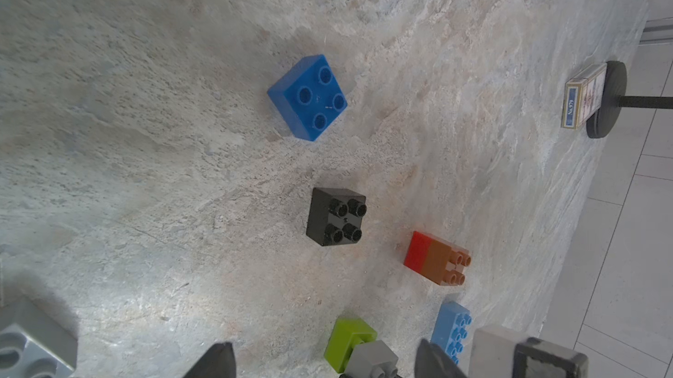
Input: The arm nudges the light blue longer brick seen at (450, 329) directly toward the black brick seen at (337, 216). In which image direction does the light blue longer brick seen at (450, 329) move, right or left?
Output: Left
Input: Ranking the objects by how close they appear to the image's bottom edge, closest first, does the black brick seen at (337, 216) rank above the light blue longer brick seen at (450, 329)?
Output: No
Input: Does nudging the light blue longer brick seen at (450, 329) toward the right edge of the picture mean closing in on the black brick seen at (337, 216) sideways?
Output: No
